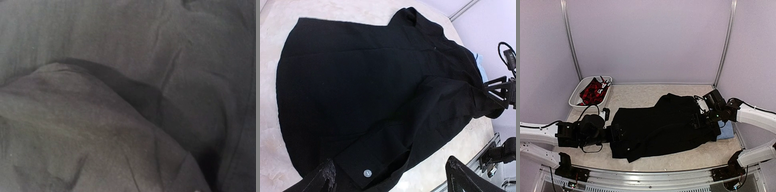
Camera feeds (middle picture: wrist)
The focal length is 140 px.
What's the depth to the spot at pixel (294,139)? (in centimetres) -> 17.1 centimetres
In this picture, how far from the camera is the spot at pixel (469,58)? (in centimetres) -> 43.5 centimetres
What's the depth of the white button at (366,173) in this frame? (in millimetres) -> 189 millimetres
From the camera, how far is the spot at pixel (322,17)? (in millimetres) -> 271 millimetres
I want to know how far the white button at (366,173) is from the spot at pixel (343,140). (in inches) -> 2.4 inches
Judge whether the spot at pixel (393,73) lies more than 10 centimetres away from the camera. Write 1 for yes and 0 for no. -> 1
